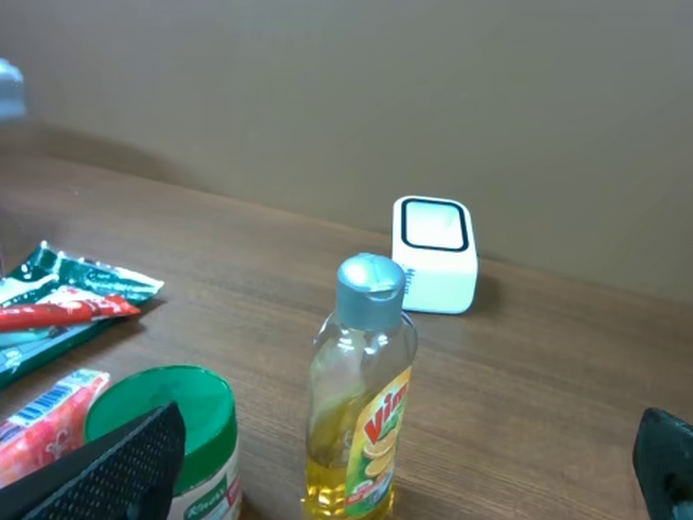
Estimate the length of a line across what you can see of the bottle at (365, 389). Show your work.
Real size: about 4.6 cm
Opposite edges: (310, 381), (406, 396)
Apparent size = sqrt((406 - 310)^2 + (396 - 381)^2) = 97 px
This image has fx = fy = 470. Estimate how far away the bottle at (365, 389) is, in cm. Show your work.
Distance = focal length * real size / apparent size = 470 * 4.6 / 97 = 22.3 cm
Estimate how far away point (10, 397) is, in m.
0.323
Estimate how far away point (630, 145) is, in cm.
52.7
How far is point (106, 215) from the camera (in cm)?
60.8
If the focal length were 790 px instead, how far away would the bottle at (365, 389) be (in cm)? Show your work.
Distance = focal length * real size / apparent size = 790 * 4.6 / 97 = 37.5 cm
